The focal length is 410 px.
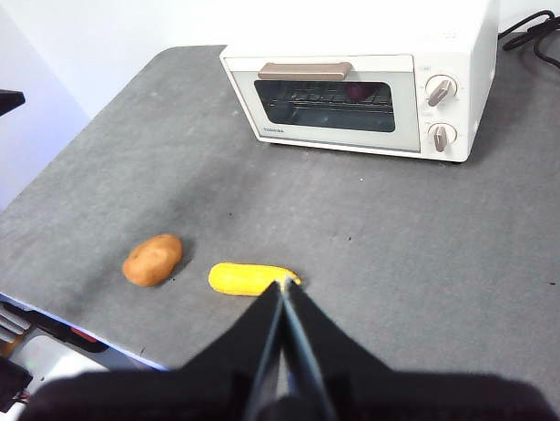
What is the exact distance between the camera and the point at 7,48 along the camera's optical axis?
4.574ft

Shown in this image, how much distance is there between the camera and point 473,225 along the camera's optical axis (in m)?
0.540

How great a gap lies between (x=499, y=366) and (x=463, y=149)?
281 millimetres

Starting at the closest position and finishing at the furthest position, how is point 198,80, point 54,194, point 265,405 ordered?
point 265,405 → point 54,194 → point 198,80

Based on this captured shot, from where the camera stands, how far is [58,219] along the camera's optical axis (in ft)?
2.682

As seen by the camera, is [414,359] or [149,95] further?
[149,95]

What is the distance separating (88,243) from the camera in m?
0.746

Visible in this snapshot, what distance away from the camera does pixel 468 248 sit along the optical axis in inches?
20.56

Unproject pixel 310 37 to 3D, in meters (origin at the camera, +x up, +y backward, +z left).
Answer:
(0.239, -0.571, -0.043)

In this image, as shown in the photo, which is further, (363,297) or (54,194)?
(54,194)

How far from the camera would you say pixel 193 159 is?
81.2 cm

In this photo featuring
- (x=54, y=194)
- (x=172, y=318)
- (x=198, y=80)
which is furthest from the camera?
(x=198, y=80)

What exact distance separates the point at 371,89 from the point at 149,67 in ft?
2.550

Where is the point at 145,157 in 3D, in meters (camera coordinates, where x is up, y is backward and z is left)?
(0.112, -0.865, 0.282)

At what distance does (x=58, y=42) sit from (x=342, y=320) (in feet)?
4.495

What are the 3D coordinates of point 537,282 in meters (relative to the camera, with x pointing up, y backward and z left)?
(-0.082, -0.470, -0.296)

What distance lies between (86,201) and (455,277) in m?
0.688

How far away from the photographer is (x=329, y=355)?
0.276ft

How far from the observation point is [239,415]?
0.064 meters

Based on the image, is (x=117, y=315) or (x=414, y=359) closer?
(x=414, y=359)

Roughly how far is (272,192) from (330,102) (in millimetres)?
175

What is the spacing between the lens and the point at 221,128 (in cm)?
85.0

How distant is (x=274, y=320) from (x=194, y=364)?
29mm
